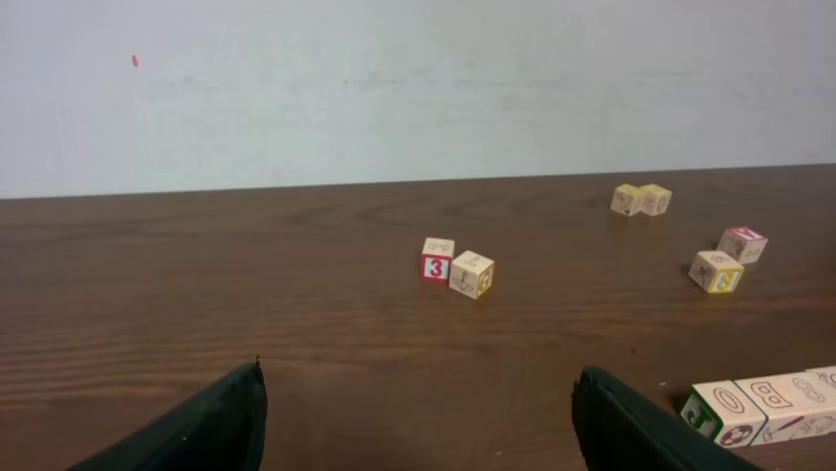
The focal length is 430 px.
**Question:** What's the approach-axis offset to the red-faced cube seen at 436,255 from the fingertips? (in inches) No need to be exact.
**Answer:** 11 in

**Question:** Would a move to the left bring the gripper in line with the red-faced cube seen at 436,255?
**Answer:** Nope

**Question:** In the direction the gripper is pointing, how far off is the pale cream block seen at 721,412? (in inches) No need to be exact.
**Answer:** 5 in

**Question:** What is the two-direction offset between the gripper axis and the pale cream block seen at 721,412? (in inches) No need to be exact.
**Answer:** Right by 7 in, down by 6 in

